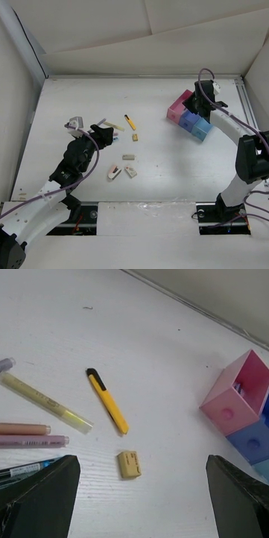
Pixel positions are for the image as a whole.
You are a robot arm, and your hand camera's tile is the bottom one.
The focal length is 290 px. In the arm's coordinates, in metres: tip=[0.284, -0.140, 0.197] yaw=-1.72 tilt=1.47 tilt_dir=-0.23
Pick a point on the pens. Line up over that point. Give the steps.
Pens: at (3, 441)
Going straight down, the gripper lands at: (34, 530)
Gap right in the image ~ -0.050 m
Gap up in the image ~ 0.078 m
Image right, in the arm's axes = (cos(yaw), sin(yaw)) = (cos(-1.72), sin(-1.72)) = (-0.149, -0.989)
Image up, in the arm's axes = (-sin(yaw), cos(yaw)) = (0.989, -0.149)
Move = gap right * image right + gap up * image up = -0.050 * (-0.149, -0.989) + 0.078 * (0.989, -0.149) = (0.085, 0.038) m
Goal = tip + move = (0.284, -0.140) + (0.085, 0.038) = (0.369, -0.102) m
Length of the move = sqrt(0.085**2 + 0.038**2) = 0.093 m
Lined up before moving (within 0.02 m)? 0.093 >= 0.02, so no
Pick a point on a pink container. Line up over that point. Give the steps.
Pink container: at (229, 405)
Going straight down, the gripper lands at: (34, 530)
Gap right in the image ~ 0.262 m
Gap up in the image ~ 0.224 m
Image right, in the arm's axes = (cos(yaw), sin(yaw)) = (cos(-1.72), sin(-1.72)) = (-0.149, -0.989)
Image up, in the arm's axes = (-sin(yaw), cos(yaw)) = (0.989, -0.149)
Move = gap right * image right + gap up * image up = 0.262 * (-0.149, -0.989) + 0.224 * (0.989, -0.149) = (0.182, -0.292) m
Goal = tip + move = (0.284, -0.140) + (0.182, -0.292) = (0.466, -0.432) m
Length of the move = sqrt(0.182**2 + (-0.292)**2) = 0.344 m
Lined up before moving (within 0.02 m)? 0.344 >= 0.02, so no
